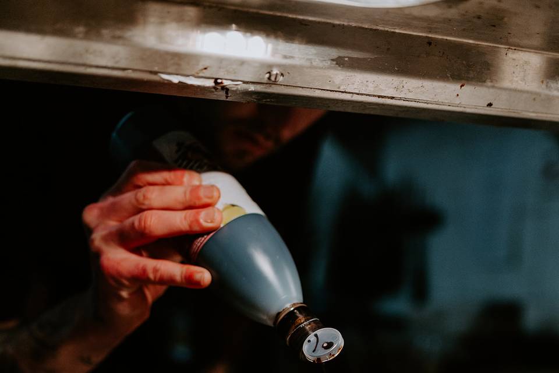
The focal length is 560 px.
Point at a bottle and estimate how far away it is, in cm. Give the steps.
Pixel: (236, 239)
Edges: (137, 112), (325, 360)
Size in the image = √((325 − 137)² + (360 − 112)²) = 311 px
Real size ≈ 25.0 cm
Distance = focal length × real size ÷ size in the image = 560 × 25.0 ÷ 311 = 45.0 cm
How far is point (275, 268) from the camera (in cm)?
44.7
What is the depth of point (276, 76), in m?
0.37
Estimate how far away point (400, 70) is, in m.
0.39
